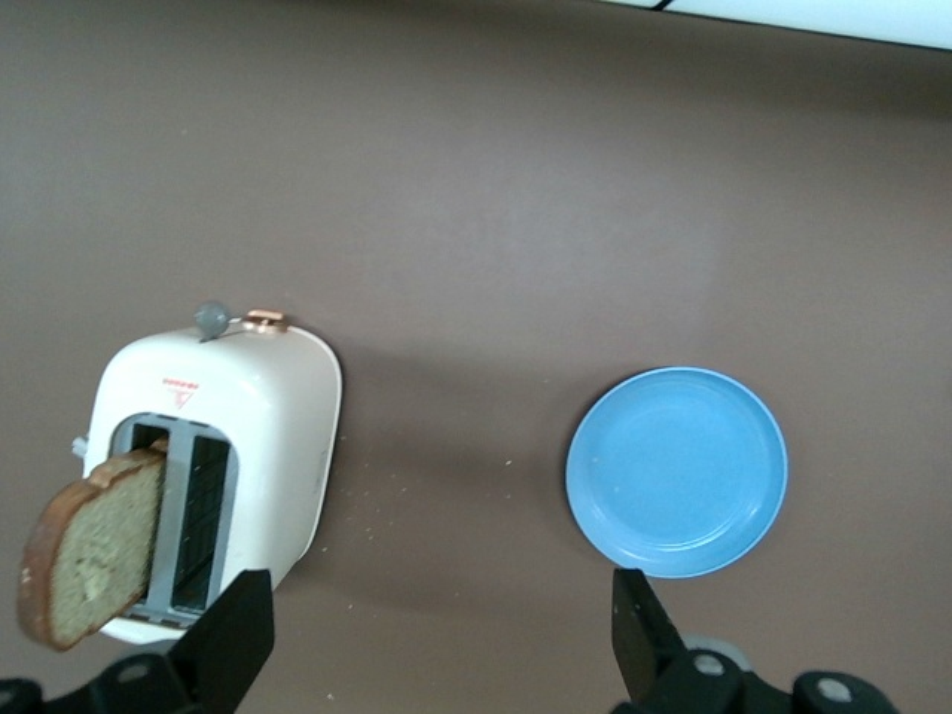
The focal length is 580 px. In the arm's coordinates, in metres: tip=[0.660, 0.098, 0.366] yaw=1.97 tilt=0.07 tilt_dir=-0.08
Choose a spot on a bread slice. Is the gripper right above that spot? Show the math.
Bread slice: pixel (87, 554)
Where the gripper would land: (483, 368)
Offset right in the picture ≈ -0.228 m
Offset up in the picture ≈ -0.072 m
Picture right, in the arm's axes = (cos(yaw), sin(yaw)) = (cos(1.97), sin(1.97)) = (-0.389, 0.921)
Picture up, in the arm's axes = (-sin(yaw), cos(yaw)) = (-0.921, -0.389)
Move = offset right × picture right + offset up × picture up = -0.228 × (-0.389, 0.921) + (-0.072) × (-0.921, -0.389) = (0.155, -0.182) m
New position = tip + move = (0.660, 0.098) + (0.155, -0.182) = (0.815, -0.084) m
Length of the move = √(0.155² + (-0.182)²) = 0.239 m
Lined up (within 0.02 m)? 0.239 ≥ 0.02, so no
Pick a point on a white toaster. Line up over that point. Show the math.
White toaster: pixel (243, 400)
Where the gripper would land: (483, 368)
Offset right in the picture ≈ -0.151 m
Offset up in the picture ≈ 0.007 m (as if seen from straight overhead; perspective puts the point's pixel below the landing spot)
Picture right, in the arm's axes = (cos(yaw), sin(yaw)) = (cos(1.97), sin(1.97)) = (-0.389, 0.921)
Picture up, in the arm's axes = (-sin(yaw), cos(yaw)) = (-0.921, -0.389)
Move = offset right × picture right + offset up × picture up = -0.151 × (-0.389, 0.921) + 0.007 × (-0.921, -0.389) = (0.052, -0.142) m
New position = tip + move = (0.660, 0.098) + (0.052, -0.142) = (0.712, -0.044) m
Length of the move = √(0.052² + (-0.142)²) = 0.151 m
Lined up before moving (within 0.02 m)? 0.151 ≥ 0.02, so no
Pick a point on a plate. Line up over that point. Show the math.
Plate: pixel (676, 469)
Where the gripper would land: (483, 368)
Offset right in the picture ≈ 0.178 m
Offset up in the picture ≈ -0.097 m
Picture right, in the arm's axes = (cos(yaw), sin(yaw)) = (cos(1.97), sin(1.97)) = (-0.389, 0.921)
Picture up, in the arm's axes = (-sin(yaw), cos(yaw)) = (-0.921, -0.389)
Move = offset right × picture right + offset up × picture up = 0.178 × (-0.389, 0.921) + (-0.097) × (-0.921, -0.389) = (0.020, 0.202) m
New position = tip + move = (0.660, 0.098) + (0.020, 0.202) = (0.680, 0.300) m
Length of the move = √(0.020² + 0.202²) = 0.203 m
Lined up before moving (within 0.02 m)? 0.203 ≥ 0.02, so no
